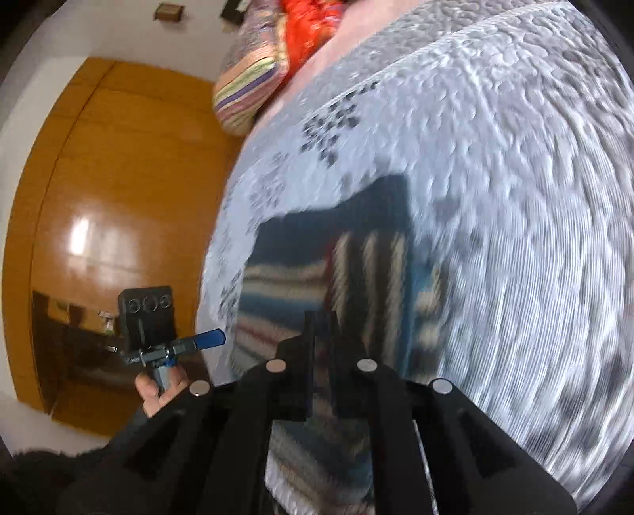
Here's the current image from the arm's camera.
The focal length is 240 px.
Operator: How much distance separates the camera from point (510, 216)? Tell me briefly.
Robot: It's roughly 12.1 cm from the lens.
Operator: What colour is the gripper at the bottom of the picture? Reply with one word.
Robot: Black
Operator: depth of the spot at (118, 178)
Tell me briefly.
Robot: I'd say 138.9 cm.
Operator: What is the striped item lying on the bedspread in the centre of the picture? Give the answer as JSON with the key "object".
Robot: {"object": "striped knitted garment or cloth"}
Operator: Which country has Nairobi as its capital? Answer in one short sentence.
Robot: Nairobi is the capital of Kenya.
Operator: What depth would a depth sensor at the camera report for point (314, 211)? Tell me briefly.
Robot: Approximately 31.6 cm.
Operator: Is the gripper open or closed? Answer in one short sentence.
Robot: The gripper is open, with a gap between its two fingers.
